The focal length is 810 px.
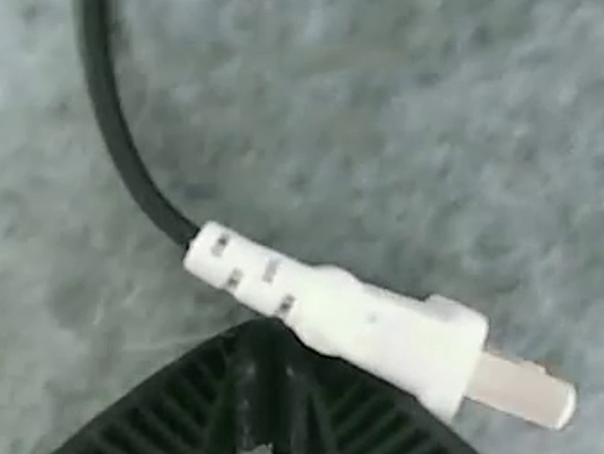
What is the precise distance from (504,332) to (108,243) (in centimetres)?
6.1

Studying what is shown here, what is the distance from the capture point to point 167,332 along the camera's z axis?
0.121 meters

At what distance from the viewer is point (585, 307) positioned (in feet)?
0.406

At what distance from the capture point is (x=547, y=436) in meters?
0.130

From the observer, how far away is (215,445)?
0.340ft

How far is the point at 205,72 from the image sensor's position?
111 mm

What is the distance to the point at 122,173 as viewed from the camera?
0.114m

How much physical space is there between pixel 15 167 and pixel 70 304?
0.021 m

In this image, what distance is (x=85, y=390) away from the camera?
123mm

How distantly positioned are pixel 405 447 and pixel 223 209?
0.042 m

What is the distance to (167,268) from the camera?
11.8cm

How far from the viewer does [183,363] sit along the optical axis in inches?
4.48

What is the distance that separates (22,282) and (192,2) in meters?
0.046

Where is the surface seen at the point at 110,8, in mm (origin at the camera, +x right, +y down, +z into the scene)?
(-25, -29, 108)

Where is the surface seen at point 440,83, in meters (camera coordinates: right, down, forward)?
(0.020, -0.020, 0.113)

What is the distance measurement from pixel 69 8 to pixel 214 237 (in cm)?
3.6

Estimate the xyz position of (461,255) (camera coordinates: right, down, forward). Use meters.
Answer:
(0.024, 0.004, 0.120)

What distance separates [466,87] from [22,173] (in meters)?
0.063
